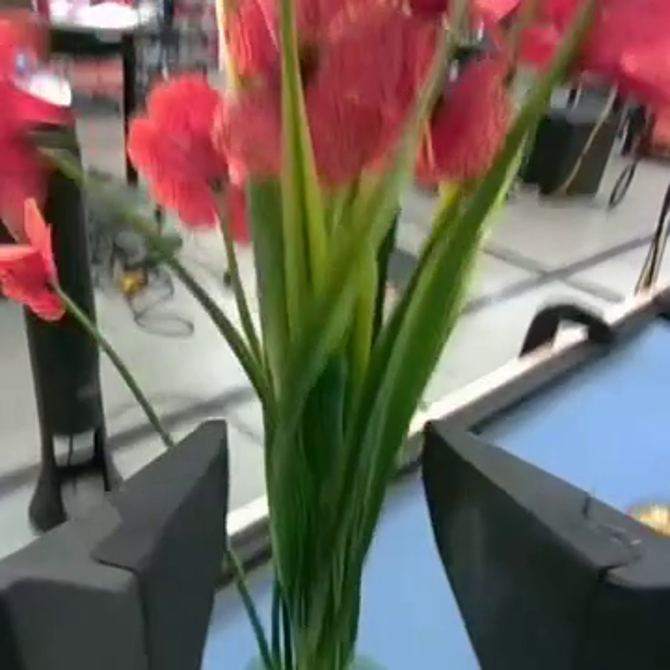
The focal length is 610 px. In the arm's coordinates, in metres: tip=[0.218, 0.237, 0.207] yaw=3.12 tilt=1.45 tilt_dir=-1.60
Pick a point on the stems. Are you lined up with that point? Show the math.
Stems: at (322, 373)
Going straight down, the gripper lands at: (329, 445)
Gap right in the picture: about -0.002 m
Gap up in the picture: about 0.005 m
Picture right, in the arm's axes = (cos(yaw), sin(yaw)) = (cos(3.12), sin(3.12)) = (-1.000, 0.022)
Picture up, in the arm's axes = (-sin(yaw), cos(yaw)) = (-0.022, -1.000)
Move = gap right * picture right + gap up * picture up = -0.002 * (-1.000, 0.022) + 0.005 * (-0.022, -1.000) = (0.002, -0.005) m
Target = tip + move = (0.218, 0.237) + (0.002, -0.005) = (0.220, 0.232) m
Distance to move = sqrt(0.002^2 + (-0.005)^2) = 0.005 m
Lined up (within 0.02 m)? 0.005 < 0.02, so yes
